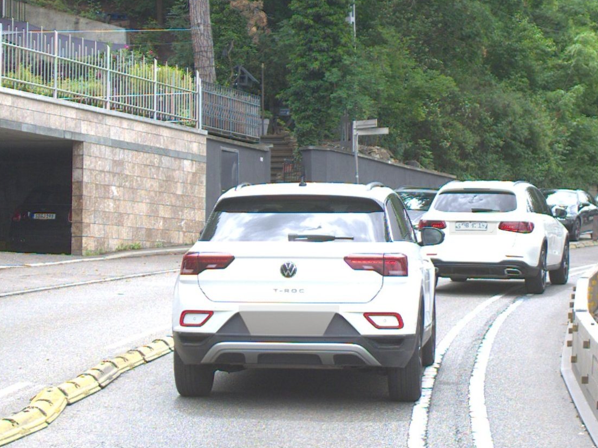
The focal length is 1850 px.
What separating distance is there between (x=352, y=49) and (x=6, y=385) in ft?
108

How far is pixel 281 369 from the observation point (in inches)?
489

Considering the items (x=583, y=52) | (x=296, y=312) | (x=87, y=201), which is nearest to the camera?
(x=296, y=312)

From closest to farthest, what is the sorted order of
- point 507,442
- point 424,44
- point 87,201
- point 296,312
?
point 507,442 → point 296,312 → point 87,201 → point 424,44

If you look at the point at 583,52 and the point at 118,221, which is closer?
the point at 118,221

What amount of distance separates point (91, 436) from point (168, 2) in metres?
46.1

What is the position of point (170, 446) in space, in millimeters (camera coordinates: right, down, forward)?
(-766, 1322, 11052)

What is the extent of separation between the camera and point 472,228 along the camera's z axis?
26384mm

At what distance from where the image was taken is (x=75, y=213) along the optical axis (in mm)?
36106

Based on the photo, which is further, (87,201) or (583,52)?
(583,52)

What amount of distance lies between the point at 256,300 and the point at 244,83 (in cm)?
3423

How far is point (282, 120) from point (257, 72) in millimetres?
4410

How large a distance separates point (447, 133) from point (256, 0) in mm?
14173

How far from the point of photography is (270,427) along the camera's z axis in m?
12.0

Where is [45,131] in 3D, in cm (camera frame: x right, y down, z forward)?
(-453, -166, 3303)

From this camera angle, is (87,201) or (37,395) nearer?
(37,395)

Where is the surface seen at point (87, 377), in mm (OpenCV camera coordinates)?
(-1664, 1203, 14545)

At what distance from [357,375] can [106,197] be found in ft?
75.7

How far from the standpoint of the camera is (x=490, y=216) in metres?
26.2

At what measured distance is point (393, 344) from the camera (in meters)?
12.3

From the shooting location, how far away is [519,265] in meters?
26.1

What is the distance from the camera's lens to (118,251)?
1406 inches

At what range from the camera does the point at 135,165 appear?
1428 inches
